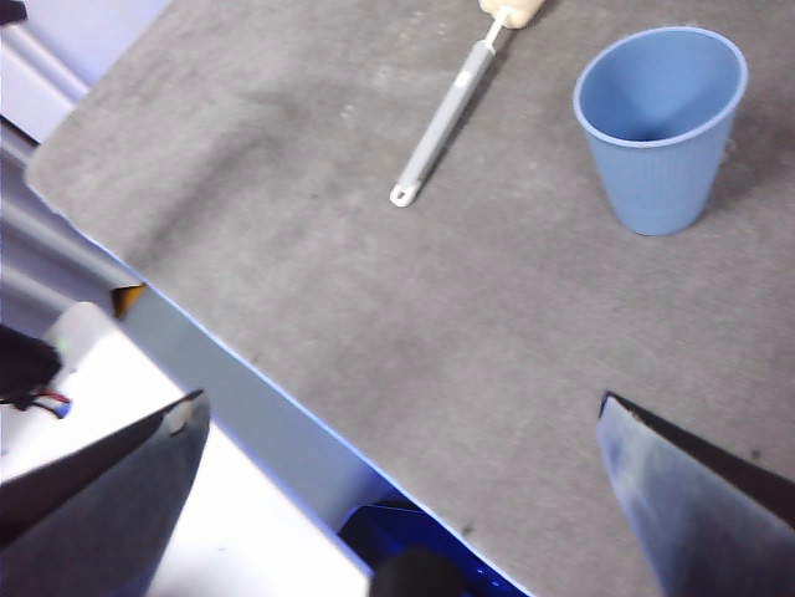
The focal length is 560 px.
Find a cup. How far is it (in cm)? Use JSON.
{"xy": [658, 98], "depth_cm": 34.3}
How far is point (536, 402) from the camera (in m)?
0.353
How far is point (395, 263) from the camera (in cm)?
44.4
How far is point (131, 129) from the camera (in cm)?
69.2
